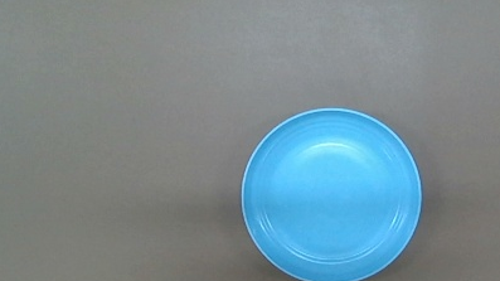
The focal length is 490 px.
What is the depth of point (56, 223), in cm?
56.6
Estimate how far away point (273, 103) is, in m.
0.544
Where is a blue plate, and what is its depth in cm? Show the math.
Location: (333, 183)
Opposite edges: (242, 196), (421, 196)
Span in pixels = 421 - 242 = 179 px
Actual span: about 19.7 cm
Distance = focal length * actual span / span in pixels = 490 * 19.7 / 179 = 53.9 cm
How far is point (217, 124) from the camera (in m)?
0.548
